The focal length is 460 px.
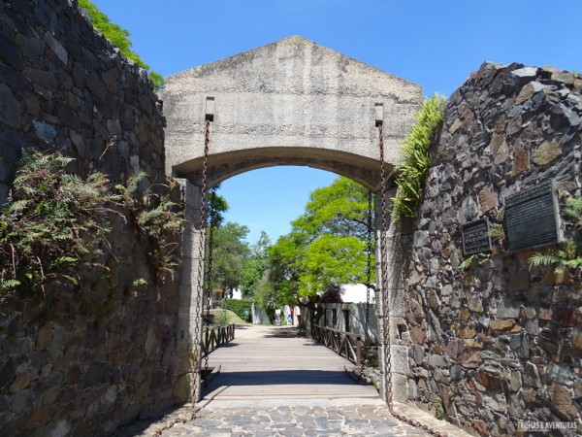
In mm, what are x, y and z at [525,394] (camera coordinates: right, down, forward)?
(1741, 1308, 3385)

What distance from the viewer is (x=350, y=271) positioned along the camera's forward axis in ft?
41.4

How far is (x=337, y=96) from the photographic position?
588cm

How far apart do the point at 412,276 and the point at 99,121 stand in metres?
3.79

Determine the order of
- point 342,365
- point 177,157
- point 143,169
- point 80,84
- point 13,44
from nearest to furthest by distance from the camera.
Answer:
point 13,44 → point 80,84 → point 143,169 → point 177,157 → point 342,365

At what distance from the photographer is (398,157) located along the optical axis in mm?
5812

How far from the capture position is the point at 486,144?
13.3ft

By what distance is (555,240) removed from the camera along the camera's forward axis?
2.99 m

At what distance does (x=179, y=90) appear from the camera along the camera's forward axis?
586 centimetres

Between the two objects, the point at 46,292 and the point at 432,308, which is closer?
the point at 46,292

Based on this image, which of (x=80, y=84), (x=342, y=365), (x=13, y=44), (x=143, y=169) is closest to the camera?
(x=13, y=44)

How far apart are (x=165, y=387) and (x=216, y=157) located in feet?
9.25

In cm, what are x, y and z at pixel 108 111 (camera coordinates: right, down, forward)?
(-162, -95, 403)

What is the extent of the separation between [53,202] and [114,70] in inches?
73.1

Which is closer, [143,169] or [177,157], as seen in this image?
[143,169]

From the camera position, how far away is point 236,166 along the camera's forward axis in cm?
622

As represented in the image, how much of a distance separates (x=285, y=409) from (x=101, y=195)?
10.7 ft

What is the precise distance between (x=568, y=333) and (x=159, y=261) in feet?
12.3

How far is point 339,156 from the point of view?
6012mm

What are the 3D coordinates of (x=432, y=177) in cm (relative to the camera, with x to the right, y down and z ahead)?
(157, -46, 507)

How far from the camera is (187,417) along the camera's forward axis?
485cm

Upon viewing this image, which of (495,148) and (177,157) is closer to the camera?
(495,148)

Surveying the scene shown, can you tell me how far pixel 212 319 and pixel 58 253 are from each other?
20087 millimetres
